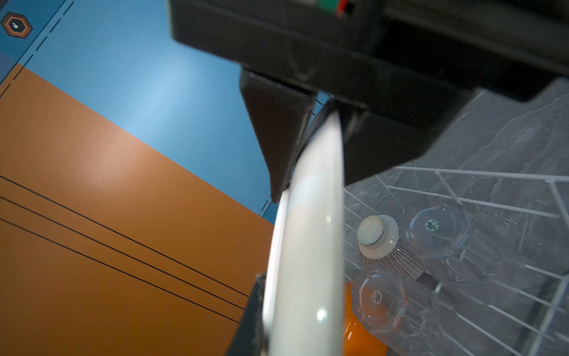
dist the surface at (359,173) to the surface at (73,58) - 63.4 centimetres
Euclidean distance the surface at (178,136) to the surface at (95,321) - 45.6 centimetres
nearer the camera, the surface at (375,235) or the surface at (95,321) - the surface at (375,235)
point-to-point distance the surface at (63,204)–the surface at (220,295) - 42.1 centimetres
